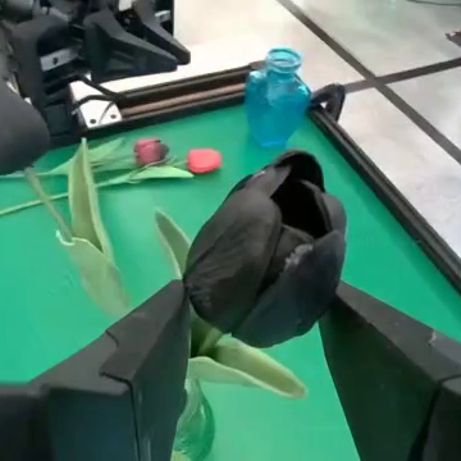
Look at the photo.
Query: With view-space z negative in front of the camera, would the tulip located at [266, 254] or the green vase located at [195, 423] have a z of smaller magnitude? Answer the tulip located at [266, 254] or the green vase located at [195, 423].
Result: the tulip
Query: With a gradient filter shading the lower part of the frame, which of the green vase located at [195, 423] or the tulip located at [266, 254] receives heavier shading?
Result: the green vase
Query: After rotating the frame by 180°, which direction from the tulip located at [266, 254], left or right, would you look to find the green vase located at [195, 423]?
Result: right
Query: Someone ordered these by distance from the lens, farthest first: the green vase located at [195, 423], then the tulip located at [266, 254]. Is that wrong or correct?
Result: correct
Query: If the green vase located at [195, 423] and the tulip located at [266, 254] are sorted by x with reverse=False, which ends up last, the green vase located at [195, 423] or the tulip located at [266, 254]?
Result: the tulip
